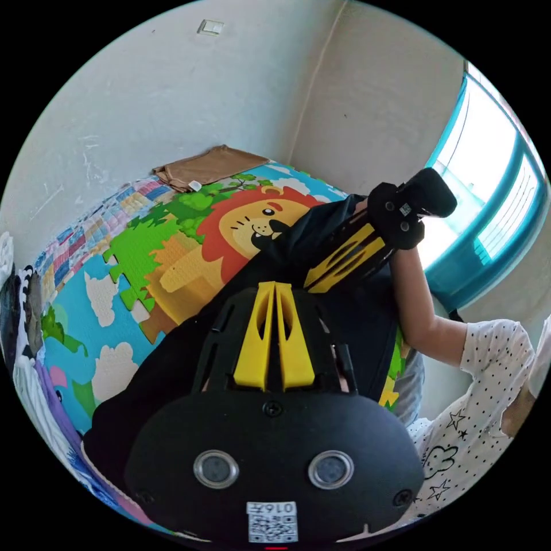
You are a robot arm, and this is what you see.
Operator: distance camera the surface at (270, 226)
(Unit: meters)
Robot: 0.379 meters.
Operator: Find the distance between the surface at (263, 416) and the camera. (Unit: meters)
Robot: 0.043 meters.
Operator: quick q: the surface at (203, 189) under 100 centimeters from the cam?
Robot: Yes.
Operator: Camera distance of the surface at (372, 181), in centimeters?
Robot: 114.2 centimeters.
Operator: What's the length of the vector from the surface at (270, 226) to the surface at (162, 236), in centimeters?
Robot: 26.1 centimeters.
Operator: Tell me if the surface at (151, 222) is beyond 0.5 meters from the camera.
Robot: No.
